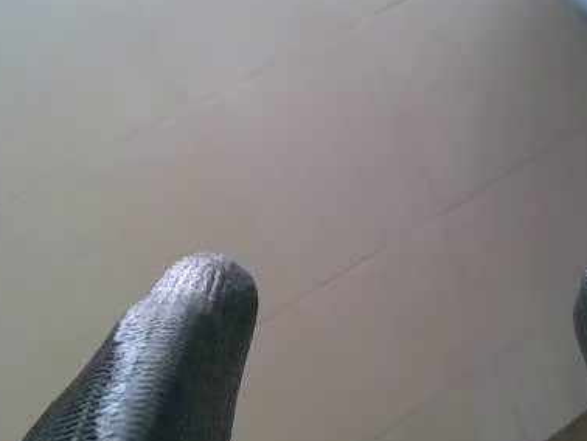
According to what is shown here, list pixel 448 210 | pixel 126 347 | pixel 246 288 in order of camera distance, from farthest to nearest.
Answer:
pixel 448 210 → pixel 246 288 → pixel 126 347

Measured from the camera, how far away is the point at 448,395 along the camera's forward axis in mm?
867

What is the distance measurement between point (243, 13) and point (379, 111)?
0.576 feet

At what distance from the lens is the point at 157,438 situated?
0.065 metres

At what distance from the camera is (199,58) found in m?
0.594

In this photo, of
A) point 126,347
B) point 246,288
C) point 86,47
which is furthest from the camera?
point 86,47

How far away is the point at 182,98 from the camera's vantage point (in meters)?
0.604

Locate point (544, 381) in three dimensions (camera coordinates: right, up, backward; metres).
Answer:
(0.374, -0.242, -0.916)

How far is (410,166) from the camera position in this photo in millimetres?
718

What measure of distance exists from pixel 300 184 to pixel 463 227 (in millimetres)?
231

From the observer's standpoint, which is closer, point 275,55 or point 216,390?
point 216,390

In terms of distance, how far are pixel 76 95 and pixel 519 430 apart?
0.773 m

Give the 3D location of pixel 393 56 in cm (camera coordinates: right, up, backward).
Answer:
(10.4, 17.0, -65.4)

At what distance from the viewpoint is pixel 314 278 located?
73.1cm

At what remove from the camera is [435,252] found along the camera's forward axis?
0.776 metres

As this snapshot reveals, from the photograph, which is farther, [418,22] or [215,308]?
[418,22]

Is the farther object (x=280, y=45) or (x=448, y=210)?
(x=448, y=210)

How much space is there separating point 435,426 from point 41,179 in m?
0.605

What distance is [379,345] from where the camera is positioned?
0.800 m

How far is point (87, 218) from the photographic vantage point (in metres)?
0.619

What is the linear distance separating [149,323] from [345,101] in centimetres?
59.8

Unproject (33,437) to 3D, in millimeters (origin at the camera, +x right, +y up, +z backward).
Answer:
(-25, -21, -66)

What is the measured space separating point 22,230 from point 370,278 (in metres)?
0.370
